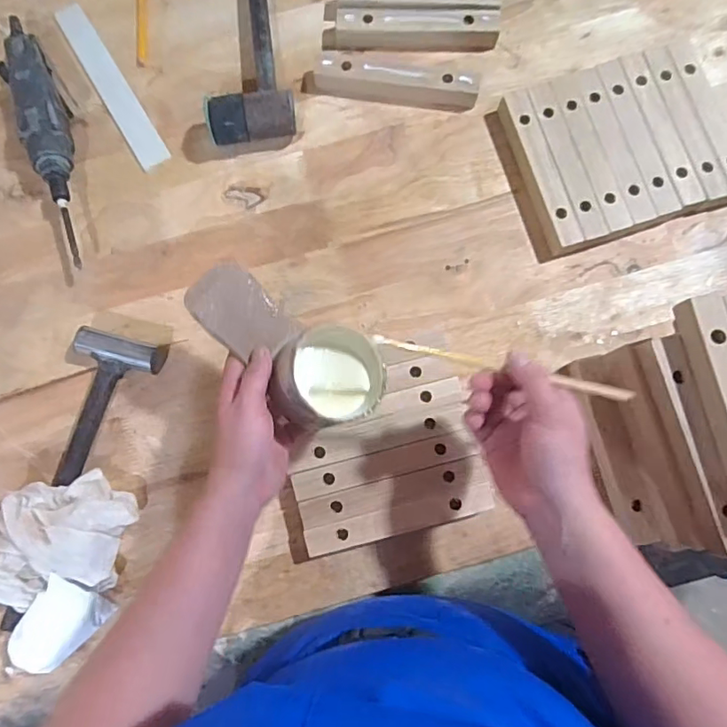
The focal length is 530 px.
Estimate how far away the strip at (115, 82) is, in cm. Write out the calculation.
Endpoints: (64, 7), (158, 165)
Real size ≈ 21.2 cm
Size in pixels = sqrt((158 - 64)^2 + (165 - 7)^2) = 184 px
Distance from the camera = focal length * real size / size in pixels = 530 * 21.2 / 184 = 61.1 cm
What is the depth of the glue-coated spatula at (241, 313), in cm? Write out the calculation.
Endpoints: (199, 278), (276, 355)
Real size ≈ 8.9 cm
Size in pixels = sqrt((276 - 199)^2 + (355 - 278)^2) = 109 px
Distance from the camera = focal length * real size / size in pixels = 530 * 8.9 / 109 = 43.3 cm
